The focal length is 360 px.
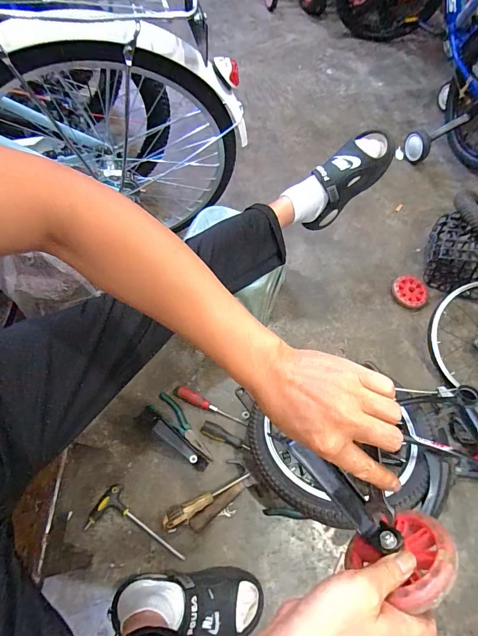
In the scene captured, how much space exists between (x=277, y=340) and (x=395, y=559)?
0.742 ft

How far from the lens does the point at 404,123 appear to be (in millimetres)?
1478

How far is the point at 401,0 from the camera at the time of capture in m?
1.63

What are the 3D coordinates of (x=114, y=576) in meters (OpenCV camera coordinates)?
(-0.247, 0.513, 0.717)

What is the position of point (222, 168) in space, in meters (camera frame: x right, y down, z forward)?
(-0.041, -0.373, 0.899)

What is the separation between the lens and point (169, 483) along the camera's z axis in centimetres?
79.8

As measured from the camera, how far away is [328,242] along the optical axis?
115.6 centimetres

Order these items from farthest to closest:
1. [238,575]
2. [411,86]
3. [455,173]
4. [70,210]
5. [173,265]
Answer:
[411,86] → [455,173] → [238,575] → [173,265] → [70,210]

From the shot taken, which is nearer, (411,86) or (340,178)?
(340,178)

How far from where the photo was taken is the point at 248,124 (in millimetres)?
1360

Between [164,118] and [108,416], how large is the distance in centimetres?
67.7

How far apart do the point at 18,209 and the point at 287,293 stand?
2.787 feet

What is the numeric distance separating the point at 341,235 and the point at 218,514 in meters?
0.88

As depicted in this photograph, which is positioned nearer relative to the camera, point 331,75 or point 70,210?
point 70,210

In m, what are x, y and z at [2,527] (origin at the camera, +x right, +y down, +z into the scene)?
(-0.279, 0.247, 0.426)

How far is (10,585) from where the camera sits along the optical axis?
1.281 ft

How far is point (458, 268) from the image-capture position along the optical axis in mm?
1004

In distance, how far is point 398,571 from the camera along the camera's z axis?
1.054ft

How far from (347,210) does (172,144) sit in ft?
2.24

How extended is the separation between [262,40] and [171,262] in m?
1.75

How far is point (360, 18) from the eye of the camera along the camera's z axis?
69.81 inches

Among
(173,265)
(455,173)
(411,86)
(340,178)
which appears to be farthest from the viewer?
(411,86)
